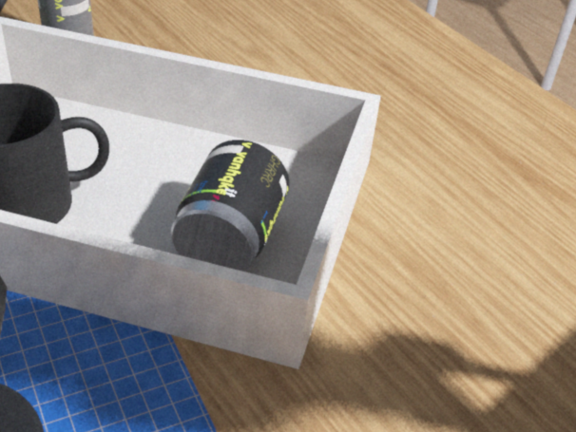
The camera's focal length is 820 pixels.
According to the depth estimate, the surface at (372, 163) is 786 mm from the camera.
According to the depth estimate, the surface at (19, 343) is 595 mm from the camera.
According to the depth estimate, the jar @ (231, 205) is 618 mm from the camera.
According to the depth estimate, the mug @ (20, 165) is 628 mm from the camera.
